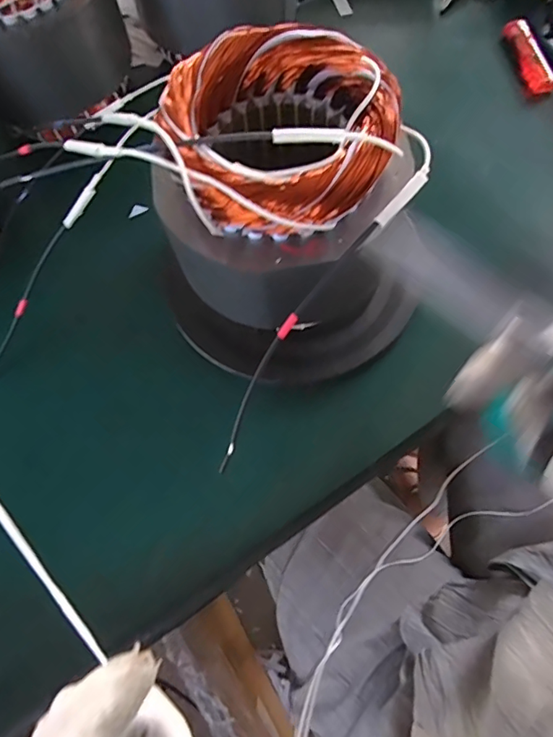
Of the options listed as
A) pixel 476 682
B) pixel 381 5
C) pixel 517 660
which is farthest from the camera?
pixel 381 5

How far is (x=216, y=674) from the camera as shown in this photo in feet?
1.872

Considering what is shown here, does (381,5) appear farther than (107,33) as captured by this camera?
Yes

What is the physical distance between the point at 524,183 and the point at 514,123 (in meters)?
0.072

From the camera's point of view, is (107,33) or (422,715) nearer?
(422,715)

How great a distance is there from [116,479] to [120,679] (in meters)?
0.213

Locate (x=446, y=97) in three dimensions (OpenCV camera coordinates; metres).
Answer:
(0.152, -0.241, 0.432)

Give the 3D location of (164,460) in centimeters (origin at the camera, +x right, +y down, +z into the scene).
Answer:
(-8.1, 6.7, 35.3)

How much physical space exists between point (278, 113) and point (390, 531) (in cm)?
41.8

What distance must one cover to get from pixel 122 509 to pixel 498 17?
58.2cm

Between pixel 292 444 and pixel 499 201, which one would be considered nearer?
pixel 292 444

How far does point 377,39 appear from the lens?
0.485 metres

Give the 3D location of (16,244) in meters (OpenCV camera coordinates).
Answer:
(-0.219, -0.105, 0.409)

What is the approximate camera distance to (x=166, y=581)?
0.320 meters

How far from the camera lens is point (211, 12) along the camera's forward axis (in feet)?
1.341

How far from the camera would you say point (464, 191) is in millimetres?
407

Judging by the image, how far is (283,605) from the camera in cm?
50.1

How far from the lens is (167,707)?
0.171 meters

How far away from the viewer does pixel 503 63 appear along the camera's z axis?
46.2 cm

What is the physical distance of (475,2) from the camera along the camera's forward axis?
1.670 ft

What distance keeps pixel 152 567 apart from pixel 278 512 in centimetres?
9.1

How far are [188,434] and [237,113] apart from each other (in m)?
0.217

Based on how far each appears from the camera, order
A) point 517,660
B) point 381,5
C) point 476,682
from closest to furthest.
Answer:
point 517,660 → point 476,682 → point 381,5
